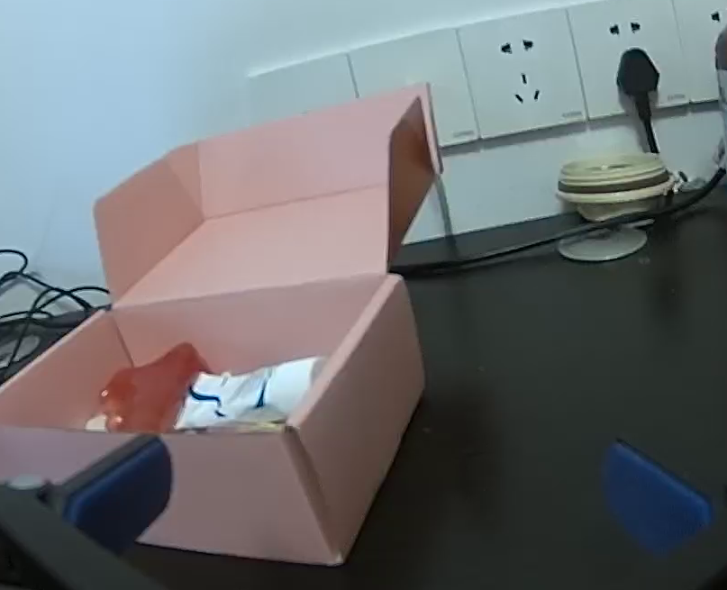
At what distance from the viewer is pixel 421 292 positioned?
1.375ft

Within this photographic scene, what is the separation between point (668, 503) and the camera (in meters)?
0.10

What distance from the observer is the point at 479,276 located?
1.380ft

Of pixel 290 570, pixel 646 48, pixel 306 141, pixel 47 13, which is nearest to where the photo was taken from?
pixel 290 570

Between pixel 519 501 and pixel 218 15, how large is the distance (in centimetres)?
44.4

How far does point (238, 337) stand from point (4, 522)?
253 mm

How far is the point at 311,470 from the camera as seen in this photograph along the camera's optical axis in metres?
0.20

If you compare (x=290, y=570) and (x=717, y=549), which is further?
(x=290, y=570)

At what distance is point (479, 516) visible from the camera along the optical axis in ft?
0.71

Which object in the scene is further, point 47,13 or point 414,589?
point 47,13

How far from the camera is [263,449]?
195mm

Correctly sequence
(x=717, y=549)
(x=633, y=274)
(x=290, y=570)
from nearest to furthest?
(x=717, y=549)
(x=290, y=570)
(x=633, y=274)

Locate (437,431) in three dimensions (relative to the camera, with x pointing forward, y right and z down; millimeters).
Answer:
(274, 31, 57)

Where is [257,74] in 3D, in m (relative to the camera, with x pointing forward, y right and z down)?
(0.512, -0.086, -0.177)

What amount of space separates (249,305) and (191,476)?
0.12 m

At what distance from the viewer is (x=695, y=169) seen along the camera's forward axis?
18.62 inches

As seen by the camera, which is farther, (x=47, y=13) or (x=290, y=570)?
(x=47, y=13)

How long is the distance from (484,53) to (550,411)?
12.20 inches

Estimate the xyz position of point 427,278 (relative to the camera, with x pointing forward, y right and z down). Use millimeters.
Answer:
(439, 42, -11)

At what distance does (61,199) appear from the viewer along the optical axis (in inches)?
22.83

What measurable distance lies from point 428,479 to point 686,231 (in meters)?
0.26

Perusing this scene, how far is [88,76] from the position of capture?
535 mm

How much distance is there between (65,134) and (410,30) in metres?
0.32
